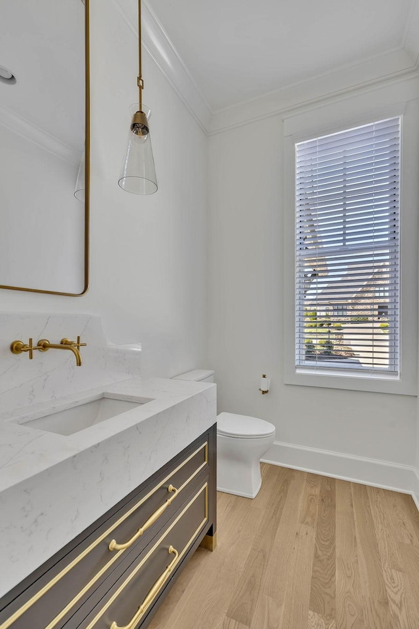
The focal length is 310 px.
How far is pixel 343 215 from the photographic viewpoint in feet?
7.41

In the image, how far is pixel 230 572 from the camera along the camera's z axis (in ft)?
4.51

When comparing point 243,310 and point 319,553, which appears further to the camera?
point 243,310

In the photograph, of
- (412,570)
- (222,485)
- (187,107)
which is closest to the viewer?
(412,570)

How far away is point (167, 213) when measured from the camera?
2.15m

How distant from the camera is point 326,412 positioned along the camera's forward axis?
2.27 m

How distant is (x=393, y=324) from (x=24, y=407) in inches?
85.2

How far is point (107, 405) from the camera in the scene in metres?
1.37

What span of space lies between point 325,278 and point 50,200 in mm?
1831

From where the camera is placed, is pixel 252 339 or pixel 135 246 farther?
pixel 252 339

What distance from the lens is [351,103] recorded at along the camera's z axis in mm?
2217

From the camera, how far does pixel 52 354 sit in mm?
1265

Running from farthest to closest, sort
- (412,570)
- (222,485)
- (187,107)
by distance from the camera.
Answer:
(187,107), (222,485), (412,570)

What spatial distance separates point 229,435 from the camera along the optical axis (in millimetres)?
1893

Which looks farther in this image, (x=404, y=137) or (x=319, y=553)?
(x=404, y=137)

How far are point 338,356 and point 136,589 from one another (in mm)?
1819

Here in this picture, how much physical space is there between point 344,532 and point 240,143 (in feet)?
9.10

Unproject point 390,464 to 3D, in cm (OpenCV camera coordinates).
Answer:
(120, 100, 207)

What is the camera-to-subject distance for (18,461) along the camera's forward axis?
26.8 inches

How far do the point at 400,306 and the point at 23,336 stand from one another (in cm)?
216

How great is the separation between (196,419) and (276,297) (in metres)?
1.39

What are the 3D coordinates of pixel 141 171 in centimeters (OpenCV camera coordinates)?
(-28, -58, 128)

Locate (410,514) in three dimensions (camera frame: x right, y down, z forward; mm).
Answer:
(1154, 1146, 1791)
